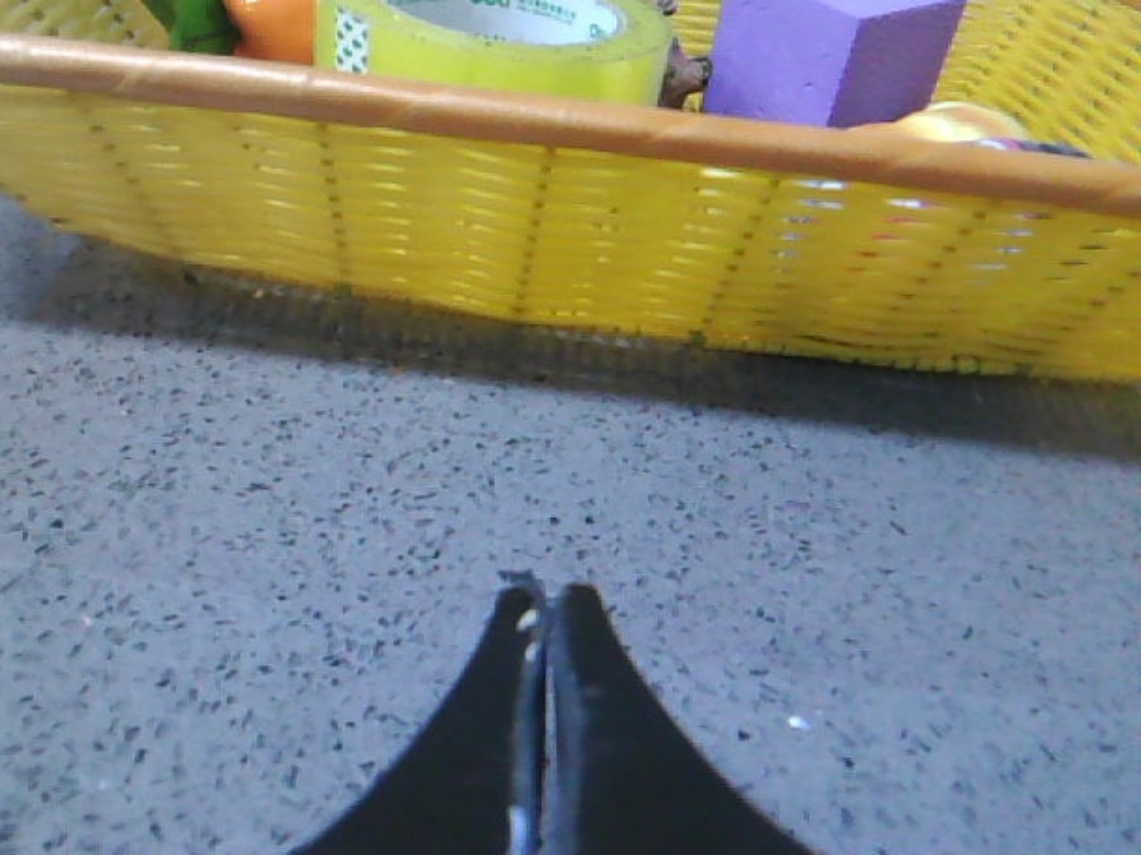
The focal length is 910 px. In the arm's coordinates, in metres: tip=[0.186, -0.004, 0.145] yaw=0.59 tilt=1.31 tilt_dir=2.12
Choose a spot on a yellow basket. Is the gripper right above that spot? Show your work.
Yellow basket: at (561, 216)
Spot straight below the gripper: (523, 832)
Gap right in the image ≈ 0.002 m
Gap up in the image ≈ 0.104 m
Image right, in the arm's axes = (cos(yaw), sin(yaw)) = (cos(0.59), sin(0.59)) = (0.831, 0.556)
Image up, in the arm's axes = (-sin(yaw), cos(yaw)) = (-0.556, 0.831)
Move = gap right · image right + gap up · image up = 0.002 · (0.831, 0.556) + 0.104 · (-0.556, 0.831) = (-0.056, 0.088) m
Goal = tip + move = (0.186, -0.004) + (-0.056, 0.088) = (0.130, 0.084) m
Distance to move = √((-0.056)² + 0.088²) = 0.104 m
Lined up (within 0.02 m)? 0.104 ≥ 0.02, so no
